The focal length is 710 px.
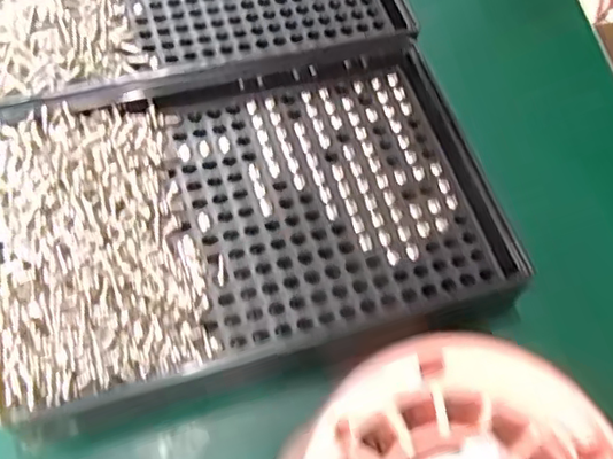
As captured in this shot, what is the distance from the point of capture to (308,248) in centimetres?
19.7

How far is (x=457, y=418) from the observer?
0.14 metres

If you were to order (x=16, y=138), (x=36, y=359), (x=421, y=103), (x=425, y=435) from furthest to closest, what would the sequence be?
1. (x=421, y=103)
2. (x=16, y=138)
3. (x=36, y=359)
4. (x=425, y=435)

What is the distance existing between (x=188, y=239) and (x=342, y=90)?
0.07 metres

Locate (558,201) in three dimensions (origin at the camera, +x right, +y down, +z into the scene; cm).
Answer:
(8.4, -1.0, 23.8)

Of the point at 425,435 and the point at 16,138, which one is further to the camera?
the point at 16,138

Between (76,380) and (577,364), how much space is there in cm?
14.3

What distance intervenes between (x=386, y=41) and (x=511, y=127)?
5.7 cm

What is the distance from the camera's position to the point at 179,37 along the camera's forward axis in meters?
0.23

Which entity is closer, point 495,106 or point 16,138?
point 16,138

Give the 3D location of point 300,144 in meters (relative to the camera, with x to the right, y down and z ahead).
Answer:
(-0.002, -0.026, 0.213)

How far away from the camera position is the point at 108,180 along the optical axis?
0.628 ft

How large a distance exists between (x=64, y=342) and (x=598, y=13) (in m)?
0.88

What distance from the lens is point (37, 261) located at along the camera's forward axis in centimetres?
17.5

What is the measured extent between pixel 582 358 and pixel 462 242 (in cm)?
5.3

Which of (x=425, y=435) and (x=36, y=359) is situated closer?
(x=425, y=435)

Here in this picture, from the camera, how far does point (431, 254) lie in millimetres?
200

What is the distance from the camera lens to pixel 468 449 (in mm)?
138

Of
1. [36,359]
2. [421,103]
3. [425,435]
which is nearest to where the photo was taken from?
[425,435]

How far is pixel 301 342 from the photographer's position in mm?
184

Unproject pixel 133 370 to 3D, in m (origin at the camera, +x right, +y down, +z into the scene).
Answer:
(-0.041, 0.033, 0.171)

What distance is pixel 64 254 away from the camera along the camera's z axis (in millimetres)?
176

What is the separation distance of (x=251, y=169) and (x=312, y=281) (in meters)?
0.04
